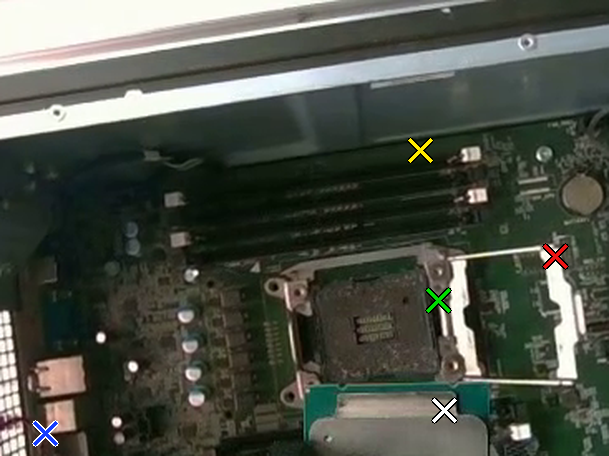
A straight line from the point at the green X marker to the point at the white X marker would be 16.7 cm long.
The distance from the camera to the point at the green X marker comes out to 32.3 cm.
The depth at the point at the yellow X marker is 33.1 cm.
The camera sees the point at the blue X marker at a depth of 31.7 cm.
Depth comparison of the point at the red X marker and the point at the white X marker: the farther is the point at the red X marker.
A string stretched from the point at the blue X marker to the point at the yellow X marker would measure 22.5 cm.
